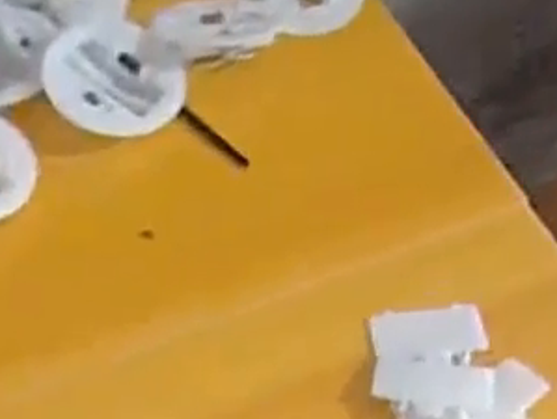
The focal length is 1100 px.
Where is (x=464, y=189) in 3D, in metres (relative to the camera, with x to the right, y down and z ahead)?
(0.086, -0.009, 0.511)

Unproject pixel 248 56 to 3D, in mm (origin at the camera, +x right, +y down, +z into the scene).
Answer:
(-15, -75, 542)

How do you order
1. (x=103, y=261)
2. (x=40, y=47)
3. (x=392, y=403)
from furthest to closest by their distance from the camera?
1. (x=40, y=47)
2. (x=103, y=261)
3. (x=392, y=403)

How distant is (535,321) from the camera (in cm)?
46.9

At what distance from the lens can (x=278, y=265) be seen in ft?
1.594

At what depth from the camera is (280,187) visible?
1.670ft

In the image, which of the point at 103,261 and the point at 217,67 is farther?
the point at 217,67

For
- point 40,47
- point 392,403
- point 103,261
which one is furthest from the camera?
point 40,47

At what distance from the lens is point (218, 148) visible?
20.44 inches

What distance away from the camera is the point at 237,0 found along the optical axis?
0.566 metres

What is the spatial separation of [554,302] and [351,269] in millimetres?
89

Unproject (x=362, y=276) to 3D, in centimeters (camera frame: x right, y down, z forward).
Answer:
(3.7, 3.0, 48.4)

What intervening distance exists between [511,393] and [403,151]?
13.3 cm

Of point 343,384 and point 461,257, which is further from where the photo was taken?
point 461,257

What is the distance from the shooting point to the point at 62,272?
1.571ft

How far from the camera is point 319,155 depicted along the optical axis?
517 mm

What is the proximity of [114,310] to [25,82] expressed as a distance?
0.124m

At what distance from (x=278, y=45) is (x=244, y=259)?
120 mm

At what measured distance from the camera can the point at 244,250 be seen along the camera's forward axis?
1.606 ft

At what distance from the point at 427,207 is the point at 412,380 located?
3.77 inches

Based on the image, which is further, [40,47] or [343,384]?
[40,47]

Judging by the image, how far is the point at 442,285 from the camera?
1.587 feet

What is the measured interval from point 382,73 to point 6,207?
192 mm
